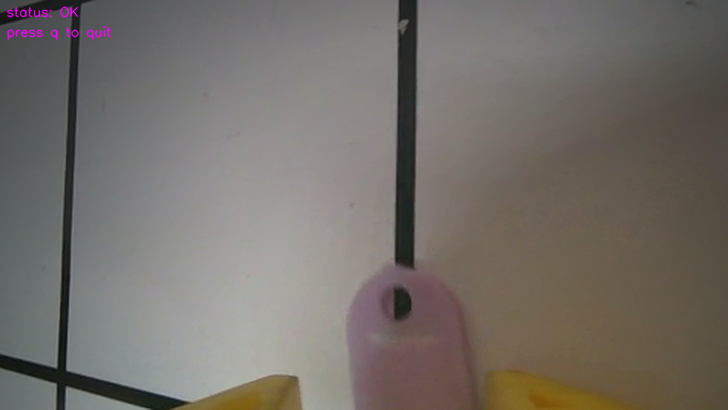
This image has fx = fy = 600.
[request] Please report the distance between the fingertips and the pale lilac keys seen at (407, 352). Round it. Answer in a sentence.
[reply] The gap from the gripper tips to the pale lilac keys seen at (407, 352) is around 1 cm.
